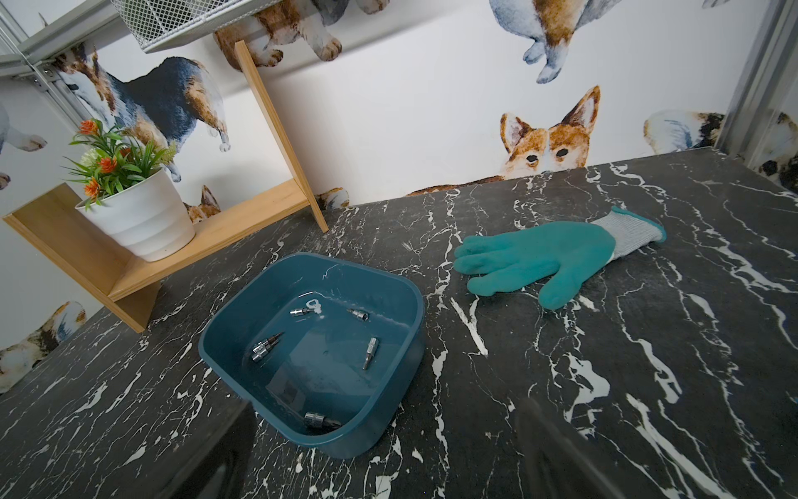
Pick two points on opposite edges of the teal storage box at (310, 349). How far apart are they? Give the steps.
Actual size ≈ 17.1 cm
Opposite edges: (271, 424), (356, 263)
Apparent size = √((356 - 271)² + (424 - 263)²) = 182 px
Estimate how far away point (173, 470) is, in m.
0.063
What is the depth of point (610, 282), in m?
0.298
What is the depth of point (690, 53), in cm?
39.5
